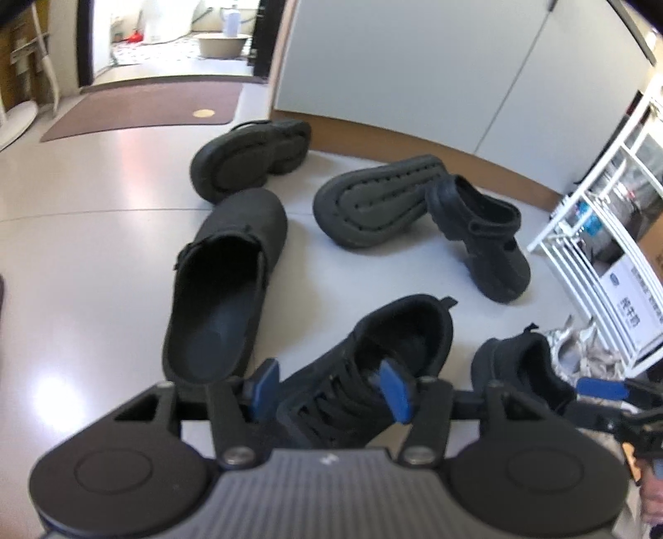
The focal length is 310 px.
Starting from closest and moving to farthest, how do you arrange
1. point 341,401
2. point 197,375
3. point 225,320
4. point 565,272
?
point 341,401 → point 197,375 → point 225,320 → point 565,272

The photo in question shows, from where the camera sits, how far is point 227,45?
1.004 meters

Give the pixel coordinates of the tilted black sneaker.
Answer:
(365,369)

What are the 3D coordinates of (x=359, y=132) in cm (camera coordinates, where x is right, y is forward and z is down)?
(6.1, 59.3, -34.3)

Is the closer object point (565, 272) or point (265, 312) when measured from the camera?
point (265, 312)

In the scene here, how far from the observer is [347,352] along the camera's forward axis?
25.2cm

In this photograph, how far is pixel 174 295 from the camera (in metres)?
0.296

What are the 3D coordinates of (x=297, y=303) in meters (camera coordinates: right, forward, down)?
(-0.042, 0.394, 0.013)

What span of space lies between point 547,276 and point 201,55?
1.630 metres

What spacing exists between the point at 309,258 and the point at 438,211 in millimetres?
219

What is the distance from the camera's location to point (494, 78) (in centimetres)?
47.6

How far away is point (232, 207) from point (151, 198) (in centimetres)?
19.3

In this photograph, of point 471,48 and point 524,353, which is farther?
point 471,48

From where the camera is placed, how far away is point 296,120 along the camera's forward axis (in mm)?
499

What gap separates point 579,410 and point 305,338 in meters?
0.362

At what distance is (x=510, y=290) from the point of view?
475 millimetres

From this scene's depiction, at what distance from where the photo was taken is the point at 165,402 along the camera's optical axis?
8.1 centimetres

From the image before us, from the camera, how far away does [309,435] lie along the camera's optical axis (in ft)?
0.778
